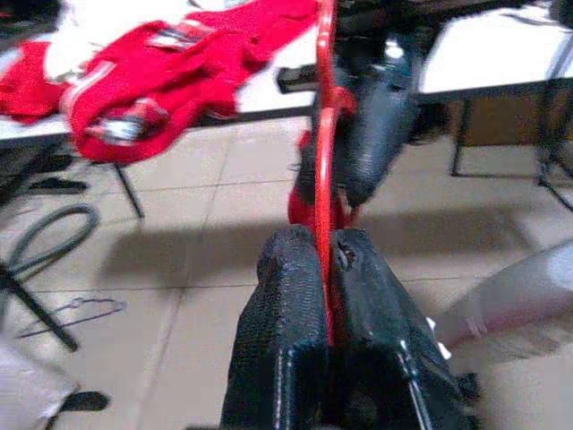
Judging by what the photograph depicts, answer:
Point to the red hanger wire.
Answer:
(324, 270)

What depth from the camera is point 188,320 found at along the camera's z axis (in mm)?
1066

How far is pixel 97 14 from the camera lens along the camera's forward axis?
61.7 cm

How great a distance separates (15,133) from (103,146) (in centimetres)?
19.6

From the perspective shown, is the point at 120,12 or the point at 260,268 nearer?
the point at 260,268

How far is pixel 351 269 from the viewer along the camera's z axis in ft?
0.235

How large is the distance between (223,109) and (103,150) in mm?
165

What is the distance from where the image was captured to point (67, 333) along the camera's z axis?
3.290 feet

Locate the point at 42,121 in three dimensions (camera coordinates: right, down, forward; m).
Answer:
(-0.385, -0.145, 0.561)

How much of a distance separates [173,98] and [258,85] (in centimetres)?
13.4

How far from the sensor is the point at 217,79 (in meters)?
0.501

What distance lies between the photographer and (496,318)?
42.1cm

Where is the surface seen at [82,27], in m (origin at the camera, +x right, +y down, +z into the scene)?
(-0.355, -0.321, 0.617)

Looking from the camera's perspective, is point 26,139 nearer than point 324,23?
No

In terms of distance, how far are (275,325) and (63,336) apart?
115.2 cm

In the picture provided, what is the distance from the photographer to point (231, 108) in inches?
19.54

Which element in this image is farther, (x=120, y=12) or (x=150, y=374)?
(x=150, y=374)

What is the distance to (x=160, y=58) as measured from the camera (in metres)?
0.533
